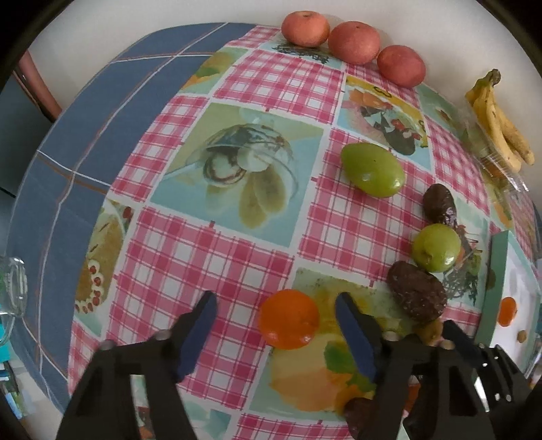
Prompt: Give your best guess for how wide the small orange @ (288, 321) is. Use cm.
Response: Roughly 3.4cm.

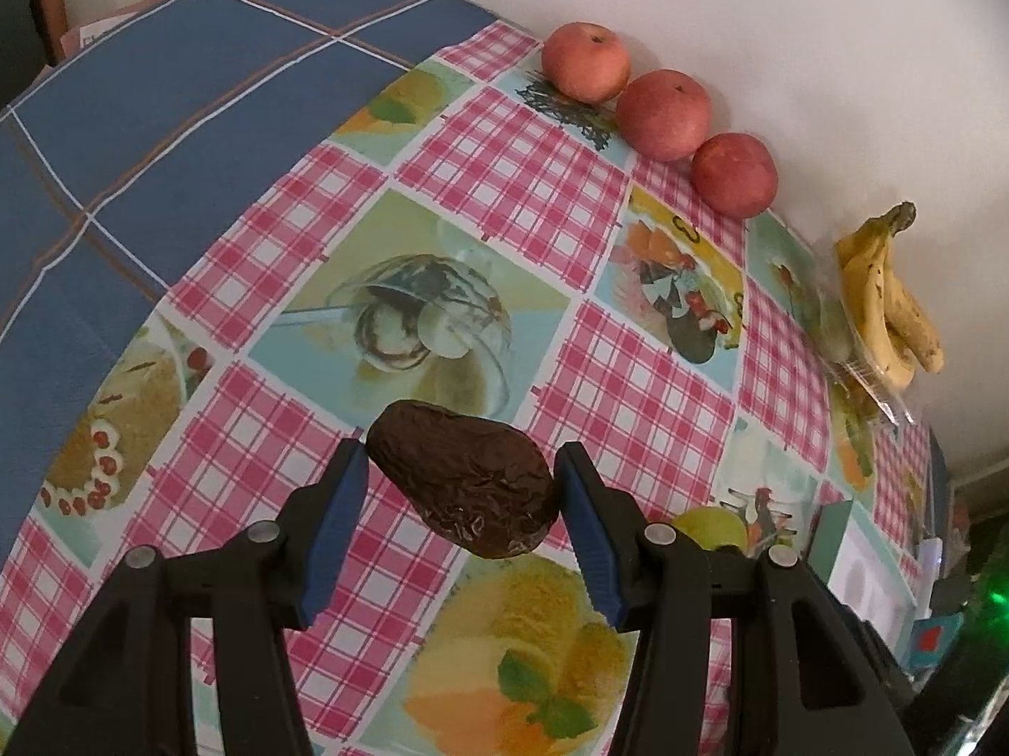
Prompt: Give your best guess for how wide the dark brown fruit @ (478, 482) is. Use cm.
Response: Roughly 3.3cm.

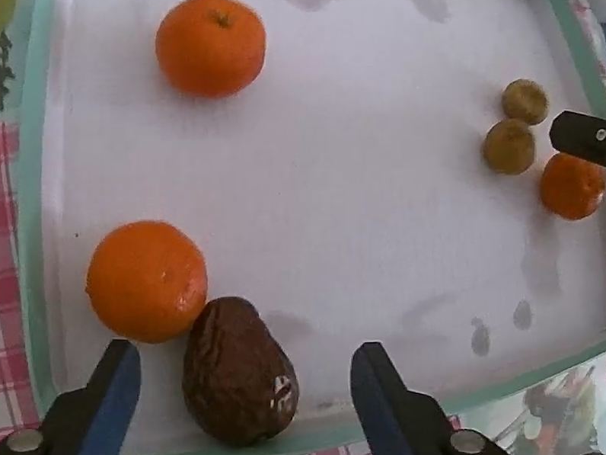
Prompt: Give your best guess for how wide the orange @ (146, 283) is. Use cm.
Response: Roughly 3.5cm.

